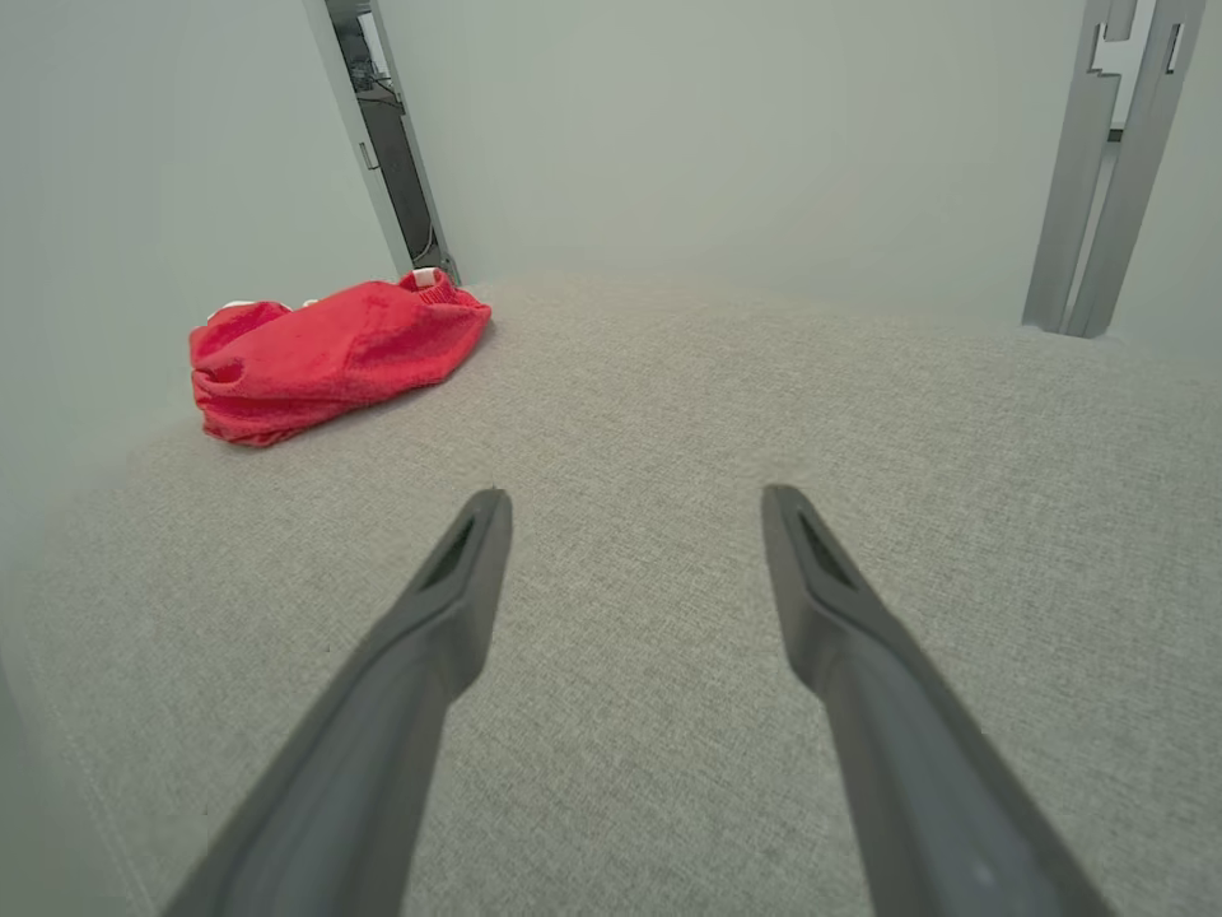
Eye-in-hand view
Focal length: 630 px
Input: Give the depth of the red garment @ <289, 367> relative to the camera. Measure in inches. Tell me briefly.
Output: The depth of the red garment @ <289, 367> is 15 in.
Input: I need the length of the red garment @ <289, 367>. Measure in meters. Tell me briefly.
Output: Measured along its longest side, the red garment @ <289, 367> is about 0.18 m.
